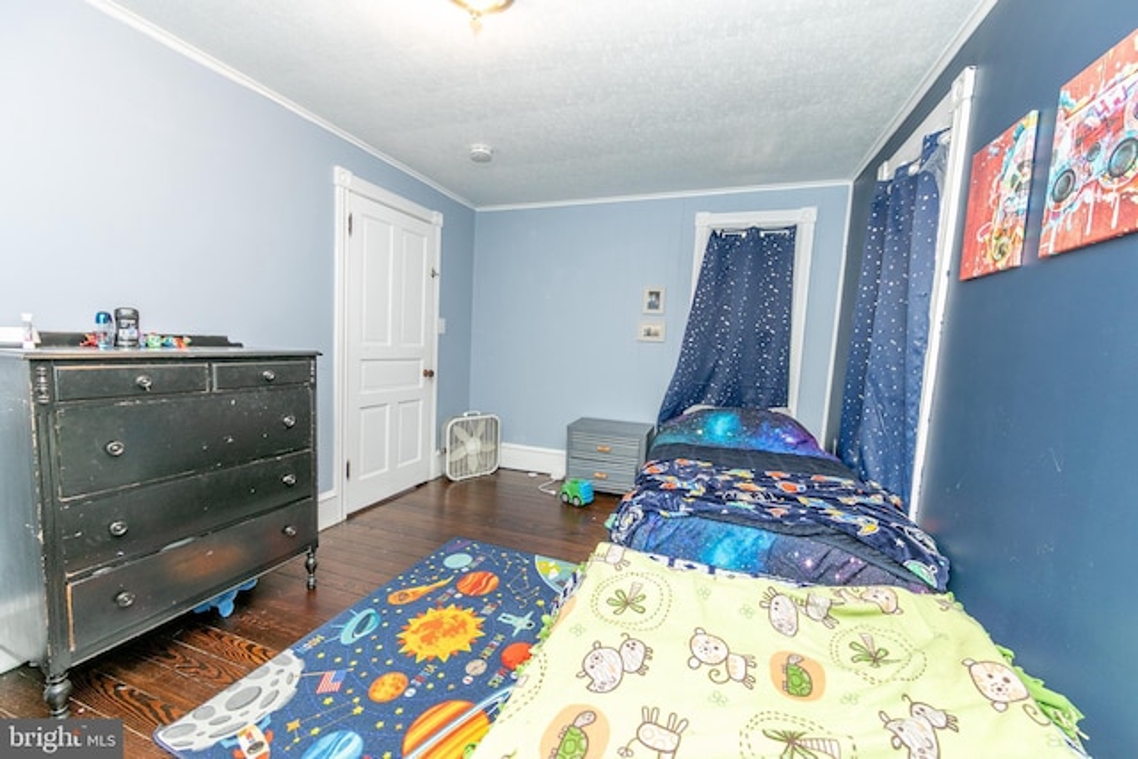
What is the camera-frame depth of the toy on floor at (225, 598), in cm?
182.5
